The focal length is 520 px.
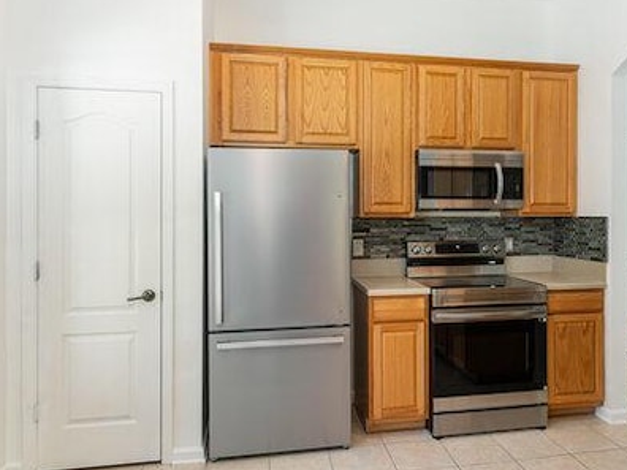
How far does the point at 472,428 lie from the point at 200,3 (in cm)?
296

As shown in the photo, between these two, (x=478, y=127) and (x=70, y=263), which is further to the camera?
(x=478, y=127)

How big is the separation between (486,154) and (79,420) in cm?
289

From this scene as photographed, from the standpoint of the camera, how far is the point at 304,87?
3.35 meters

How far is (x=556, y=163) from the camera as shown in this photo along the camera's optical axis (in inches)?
137

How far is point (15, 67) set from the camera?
284cm

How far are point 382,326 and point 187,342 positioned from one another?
1.12 meters

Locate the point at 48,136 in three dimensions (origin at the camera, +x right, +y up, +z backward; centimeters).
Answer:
(-136, 51, -286)

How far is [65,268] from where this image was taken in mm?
2891

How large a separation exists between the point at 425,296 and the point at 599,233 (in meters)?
1.30

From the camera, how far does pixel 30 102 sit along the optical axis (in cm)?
284

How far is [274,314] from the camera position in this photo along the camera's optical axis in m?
2.93

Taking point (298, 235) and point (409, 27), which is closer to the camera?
point (298, 235)

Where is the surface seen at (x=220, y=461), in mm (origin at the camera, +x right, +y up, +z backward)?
(-498, -1250, -2964)

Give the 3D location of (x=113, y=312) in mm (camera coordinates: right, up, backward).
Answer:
(-1054, -412, -2919)

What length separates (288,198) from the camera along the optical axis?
2.90 m

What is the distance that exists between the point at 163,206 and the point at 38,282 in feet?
2.40

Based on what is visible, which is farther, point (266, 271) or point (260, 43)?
point (260, 43)

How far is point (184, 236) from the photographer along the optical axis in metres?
2.95

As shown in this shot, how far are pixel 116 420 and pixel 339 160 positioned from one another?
6.09ft

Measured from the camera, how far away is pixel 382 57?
3.38 metres
